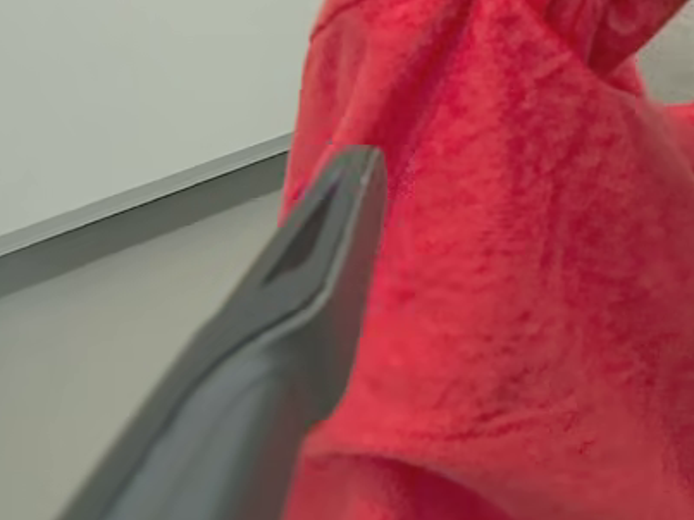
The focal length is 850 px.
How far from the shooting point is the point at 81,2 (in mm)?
741

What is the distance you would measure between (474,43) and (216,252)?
30.50 inches

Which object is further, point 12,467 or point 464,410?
point 12,467

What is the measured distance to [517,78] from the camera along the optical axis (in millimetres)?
143

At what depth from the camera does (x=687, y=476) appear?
182mm

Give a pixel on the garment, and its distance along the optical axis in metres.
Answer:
(526,367), 0.159 metres

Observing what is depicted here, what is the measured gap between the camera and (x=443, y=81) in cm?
14.7

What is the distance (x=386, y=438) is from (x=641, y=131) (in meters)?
0.072

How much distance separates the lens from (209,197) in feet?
3.187

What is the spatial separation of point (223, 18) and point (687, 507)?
0.710 meters

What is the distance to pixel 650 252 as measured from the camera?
15.8cm

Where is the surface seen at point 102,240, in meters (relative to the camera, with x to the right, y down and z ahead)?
(-0.244, -0.025, 0.940)

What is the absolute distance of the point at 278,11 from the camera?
2.711 feet

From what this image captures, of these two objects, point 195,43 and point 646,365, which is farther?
point 195,43

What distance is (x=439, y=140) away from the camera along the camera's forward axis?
0.489 feet

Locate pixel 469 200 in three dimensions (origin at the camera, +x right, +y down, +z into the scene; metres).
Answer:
(0.022, -0.011, 0.150)
